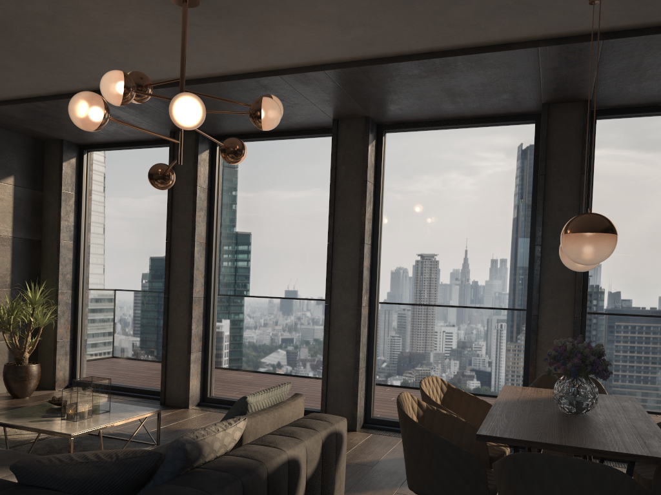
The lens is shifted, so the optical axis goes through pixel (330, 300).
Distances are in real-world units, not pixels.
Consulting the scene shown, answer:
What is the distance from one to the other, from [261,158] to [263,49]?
2097 millimetres

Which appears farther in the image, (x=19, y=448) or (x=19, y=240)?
(x=19, y=240)

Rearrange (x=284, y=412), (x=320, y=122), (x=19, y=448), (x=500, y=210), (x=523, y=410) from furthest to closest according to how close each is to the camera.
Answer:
1. (x=320, y=122)
2. (x=500, y=210)
3. (x=19, y=448)
4. (x=284, y=412)
5. (x=523, y=410)

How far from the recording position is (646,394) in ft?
15.8

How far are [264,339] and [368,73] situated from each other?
2.99 m

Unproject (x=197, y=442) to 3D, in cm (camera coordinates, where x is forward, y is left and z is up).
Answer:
(233, 54, -58)

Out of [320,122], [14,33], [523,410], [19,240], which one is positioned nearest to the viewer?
[523,410]

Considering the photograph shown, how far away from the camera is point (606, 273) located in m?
4.93

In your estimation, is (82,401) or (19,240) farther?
(19,240)

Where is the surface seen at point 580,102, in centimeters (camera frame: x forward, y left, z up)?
(476, -209, 165)

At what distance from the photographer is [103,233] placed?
22.8 feet

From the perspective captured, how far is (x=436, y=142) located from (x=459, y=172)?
375mm

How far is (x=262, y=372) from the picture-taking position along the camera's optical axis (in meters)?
6.16

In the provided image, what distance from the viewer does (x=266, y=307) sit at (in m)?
6.14

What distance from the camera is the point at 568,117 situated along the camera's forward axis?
4.79 metres

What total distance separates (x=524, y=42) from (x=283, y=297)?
3356 millimetres

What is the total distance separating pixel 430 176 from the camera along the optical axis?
5.49m

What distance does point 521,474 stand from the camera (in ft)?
6.43

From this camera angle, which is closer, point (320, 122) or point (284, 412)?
point (284, 412)

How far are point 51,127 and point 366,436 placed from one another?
4.74 metres

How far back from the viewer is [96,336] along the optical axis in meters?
6.99

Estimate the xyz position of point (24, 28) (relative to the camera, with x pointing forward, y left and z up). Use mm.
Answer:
(3900, 2091, 1861)

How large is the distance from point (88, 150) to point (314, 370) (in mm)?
3972
